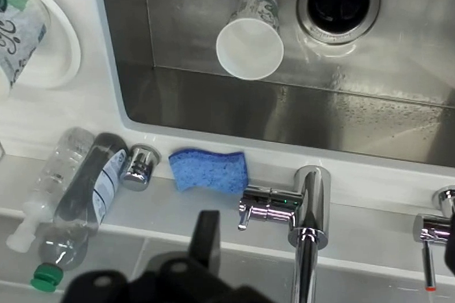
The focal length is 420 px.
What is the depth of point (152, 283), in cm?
11.5
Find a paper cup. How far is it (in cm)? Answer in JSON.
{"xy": [252, 36], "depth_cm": 55.4}
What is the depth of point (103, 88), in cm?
55.2
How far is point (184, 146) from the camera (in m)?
0.609
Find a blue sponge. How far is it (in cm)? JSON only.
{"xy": [208, 170], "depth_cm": 61.5}
